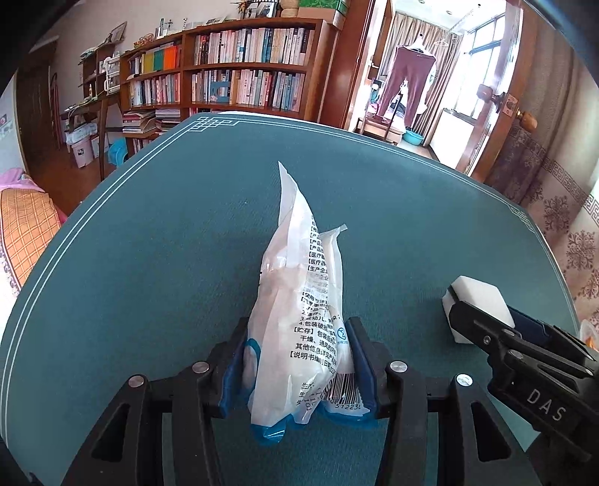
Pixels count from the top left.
closer one? the table @ (150, 262) / point (360, 200) table @ (150, 262)
Quick one: point (448, 120) nearer the lens than point (490, 289)? Return a boolean. False
Which lies at a shorter distance from the camera: point (321, 105) or point (428, 199)? point (428, 199)
I'm trying to tell which is farther from the camera, point (487, 162) or point (304, 345). point (487, 162)
Please compute the straight-line distance between the table @ (150, 262) and point (428, 199). In mm, please. 304
Taking depth into account, what's the distance between point (487, 162) and point (304, 345) (mm)? 605
Calculate the distance from point (360, 200) to point (448, 120). In mm, please. 3953
Next, the distance between point (490, 289) and point (321, 105). In mm, please. 1240
